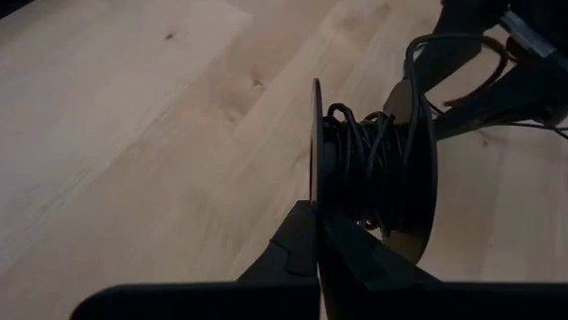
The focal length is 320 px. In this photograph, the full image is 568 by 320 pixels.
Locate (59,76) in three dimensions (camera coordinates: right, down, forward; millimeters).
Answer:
(-140, -52, 201)

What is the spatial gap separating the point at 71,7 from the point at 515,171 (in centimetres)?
34.3

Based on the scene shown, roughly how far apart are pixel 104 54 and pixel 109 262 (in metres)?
0.14

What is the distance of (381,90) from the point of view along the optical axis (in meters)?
0.24

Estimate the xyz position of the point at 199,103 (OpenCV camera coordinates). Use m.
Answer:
(-0.055, -0.037, 0.210)

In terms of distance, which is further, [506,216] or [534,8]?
[506,216]

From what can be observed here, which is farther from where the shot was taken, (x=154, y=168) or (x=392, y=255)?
(x=154, y=168)

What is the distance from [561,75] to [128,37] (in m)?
0.26

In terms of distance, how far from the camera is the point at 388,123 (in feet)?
0.41

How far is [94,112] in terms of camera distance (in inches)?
7.63

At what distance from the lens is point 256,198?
18.7cm

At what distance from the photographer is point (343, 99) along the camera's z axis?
0.23 meters

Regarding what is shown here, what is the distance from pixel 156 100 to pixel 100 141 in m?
0.04

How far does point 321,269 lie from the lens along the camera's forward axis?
8.8cm

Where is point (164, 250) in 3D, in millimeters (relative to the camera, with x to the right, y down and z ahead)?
(-61, 46, 165)

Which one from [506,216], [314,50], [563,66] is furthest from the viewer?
[314,50]

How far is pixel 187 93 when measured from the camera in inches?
8.34

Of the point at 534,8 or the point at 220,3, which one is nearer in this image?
the point at 534,8

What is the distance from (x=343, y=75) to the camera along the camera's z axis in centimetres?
24.5

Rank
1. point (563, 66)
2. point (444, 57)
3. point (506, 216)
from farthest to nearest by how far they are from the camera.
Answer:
point (506, 216) → point (444, 57) → point (563, 66)

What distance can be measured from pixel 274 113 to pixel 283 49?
6.2 cm

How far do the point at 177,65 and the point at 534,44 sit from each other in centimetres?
21.1

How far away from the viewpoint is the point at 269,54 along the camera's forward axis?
24.1 cm
